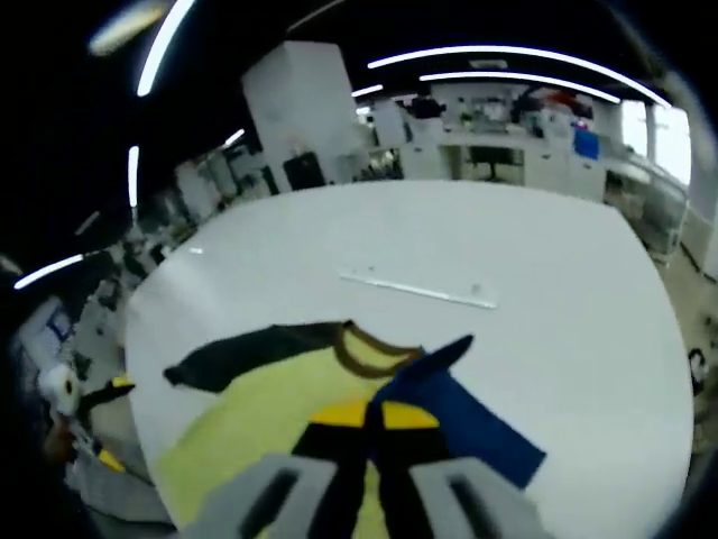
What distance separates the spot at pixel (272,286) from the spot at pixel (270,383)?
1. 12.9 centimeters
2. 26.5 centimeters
2.

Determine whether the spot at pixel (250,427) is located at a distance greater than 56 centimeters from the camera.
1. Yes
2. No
2.

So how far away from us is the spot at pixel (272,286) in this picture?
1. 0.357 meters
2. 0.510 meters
2.

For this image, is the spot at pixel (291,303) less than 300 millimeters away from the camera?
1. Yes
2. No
2.

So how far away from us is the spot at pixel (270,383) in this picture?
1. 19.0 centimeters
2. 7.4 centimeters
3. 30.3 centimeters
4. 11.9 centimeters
3.

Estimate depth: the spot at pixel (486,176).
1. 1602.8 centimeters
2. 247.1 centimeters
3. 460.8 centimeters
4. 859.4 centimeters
2.

